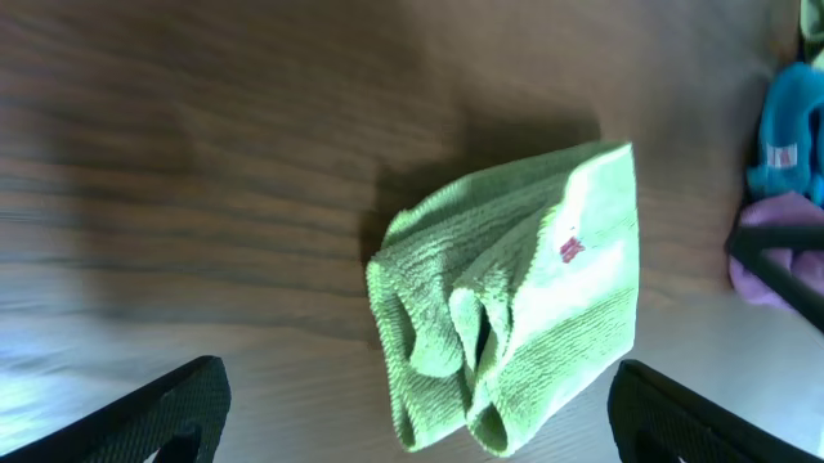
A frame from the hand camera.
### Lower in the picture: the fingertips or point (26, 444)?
Point (26, 444).

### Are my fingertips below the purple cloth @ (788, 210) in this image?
Yes.

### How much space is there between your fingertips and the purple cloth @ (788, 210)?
0.417 m.

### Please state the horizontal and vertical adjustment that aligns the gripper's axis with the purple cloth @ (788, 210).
0.321 m to the right, then 0.067 m down.

